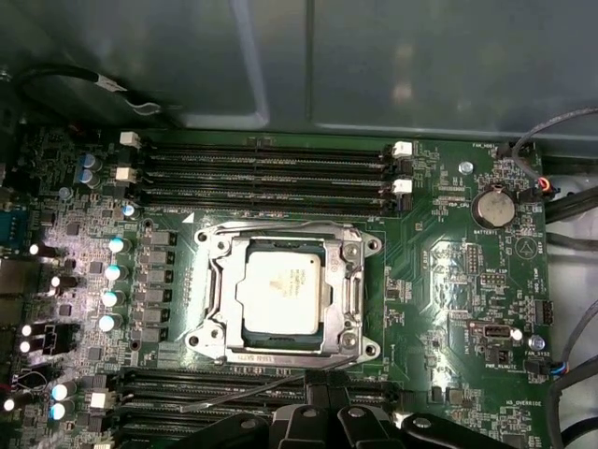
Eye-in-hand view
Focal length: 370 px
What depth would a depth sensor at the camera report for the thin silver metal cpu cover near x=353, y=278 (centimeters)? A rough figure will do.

20

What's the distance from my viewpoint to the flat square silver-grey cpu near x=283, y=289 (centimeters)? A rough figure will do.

19

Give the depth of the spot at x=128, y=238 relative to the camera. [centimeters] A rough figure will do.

21

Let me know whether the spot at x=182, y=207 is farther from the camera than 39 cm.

Nope.

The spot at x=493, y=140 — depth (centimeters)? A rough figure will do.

21

